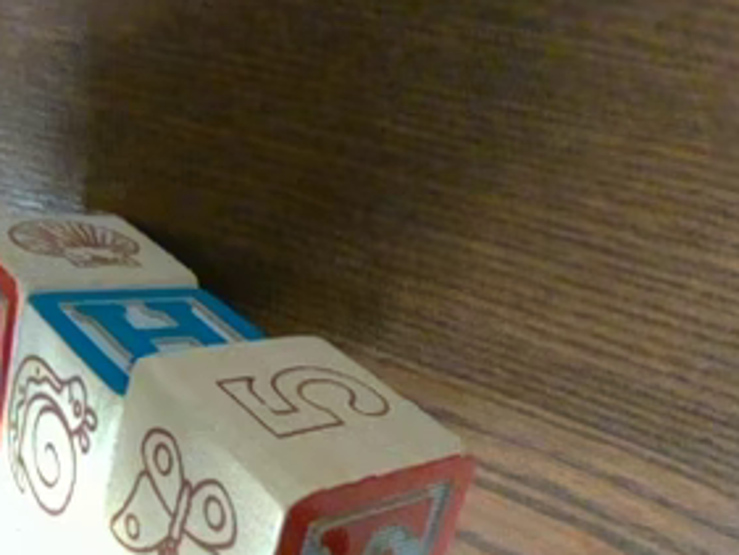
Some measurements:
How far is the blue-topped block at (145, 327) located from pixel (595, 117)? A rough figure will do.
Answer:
0.07m
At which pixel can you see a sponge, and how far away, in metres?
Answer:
not found
